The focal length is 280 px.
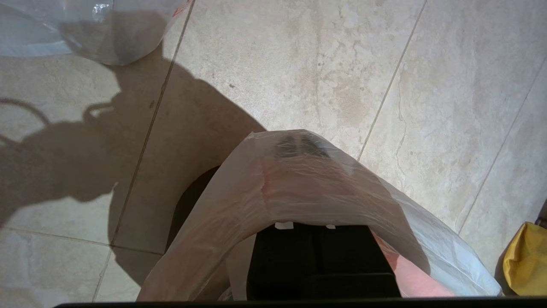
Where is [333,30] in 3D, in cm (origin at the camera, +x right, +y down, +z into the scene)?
(9.2, -17.8, 40.1)

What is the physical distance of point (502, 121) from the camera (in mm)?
546

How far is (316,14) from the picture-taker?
38.9 centimetres

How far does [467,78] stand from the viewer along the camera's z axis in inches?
19.49

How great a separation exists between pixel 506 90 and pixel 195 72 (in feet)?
1.89

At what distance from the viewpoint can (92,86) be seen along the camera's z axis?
0.33 m

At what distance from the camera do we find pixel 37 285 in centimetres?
35.8

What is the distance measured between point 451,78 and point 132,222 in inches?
21.91

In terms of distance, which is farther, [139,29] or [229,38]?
[229,38]

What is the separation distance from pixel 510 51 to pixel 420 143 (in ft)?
0.81

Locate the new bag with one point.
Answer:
(299, 179)

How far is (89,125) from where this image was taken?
0.34 m

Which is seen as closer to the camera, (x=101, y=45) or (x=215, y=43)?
(x=101, y=45)

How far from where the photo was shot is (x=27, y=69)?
0.31 m

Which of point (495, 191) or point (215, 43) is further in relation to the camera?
point (495, 191)

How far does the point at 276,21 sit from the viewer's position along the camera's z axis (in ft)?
1.23

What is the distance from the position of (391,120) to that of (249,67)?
0.827ft

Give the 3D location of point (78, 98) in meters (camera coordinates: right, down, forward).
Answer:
(-0.222, -0.066, 0.330)
